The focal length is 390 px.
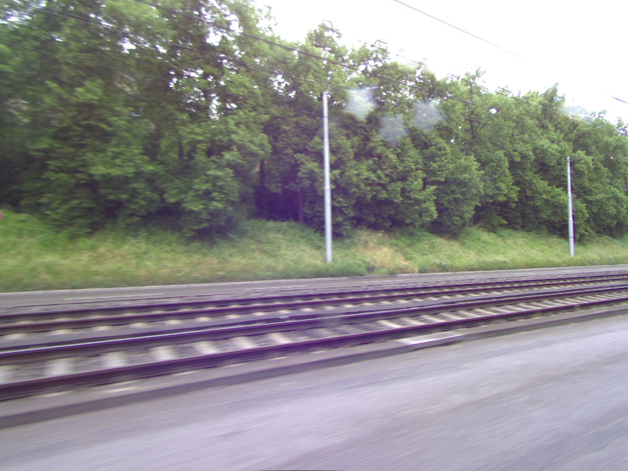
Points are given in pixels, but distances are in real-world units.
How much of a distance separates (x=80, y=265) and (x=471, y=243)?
3015cm

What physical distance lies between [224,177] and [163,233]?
4496 mm

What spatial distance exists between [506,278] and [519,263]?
18159 millimetres

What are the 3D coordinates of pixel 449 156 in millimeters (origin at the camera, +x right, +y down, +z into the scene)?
(12102, -6797, 35140)

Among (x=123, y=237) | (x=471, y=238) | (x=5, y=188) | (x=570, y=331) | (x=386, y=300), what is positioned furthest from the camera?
(x=471, y=238)

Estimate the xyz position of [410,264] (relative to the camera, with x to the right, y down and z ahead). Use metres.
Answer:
(6.52, 1.89, 26.33)

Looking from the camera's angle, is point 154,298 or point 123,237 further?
point 123,237

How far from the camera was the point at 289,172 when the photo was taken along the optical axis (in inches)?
1609

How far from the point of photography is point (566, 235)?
40.6m

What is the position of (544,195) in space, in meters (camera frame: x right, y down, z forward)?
(24.55, -4.09, 42.06)

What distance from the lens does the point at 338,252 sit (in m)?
24.8

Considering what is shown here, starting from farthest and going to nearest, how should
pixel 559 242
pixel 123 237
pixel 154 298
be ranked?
1. pixel 559 242
2. pixel 123 237
3. pixel 154 298

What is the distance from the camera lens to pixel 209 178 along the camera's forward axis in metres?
20.0

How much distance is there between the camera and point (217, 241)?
21.6 m

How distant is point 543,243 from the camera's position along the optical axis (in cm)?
3988

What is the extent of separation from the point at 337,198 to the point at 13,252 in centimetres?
1810

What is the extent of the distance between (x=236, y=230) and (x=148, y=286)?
25.6 ft

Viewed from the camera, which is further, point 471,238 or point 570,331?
point 471,238

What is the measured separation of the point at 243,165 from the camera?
2145 centimetres

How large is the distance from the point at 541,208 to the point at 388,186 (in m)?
22.3

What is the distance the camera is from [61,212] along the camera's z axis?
1815cm

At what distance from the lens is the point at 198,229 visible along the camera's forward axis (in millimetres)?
21694

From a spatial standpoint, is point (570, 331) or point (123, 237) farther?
point (123, 237)
